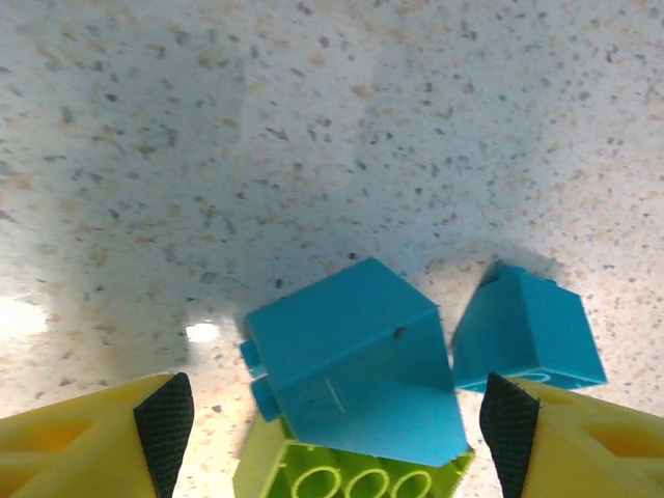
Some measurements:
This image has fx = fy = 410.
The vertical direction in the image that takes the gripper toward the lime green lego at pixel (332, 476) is down.
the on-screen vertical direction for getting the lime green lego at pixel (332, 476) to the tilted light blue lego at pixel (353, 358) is up
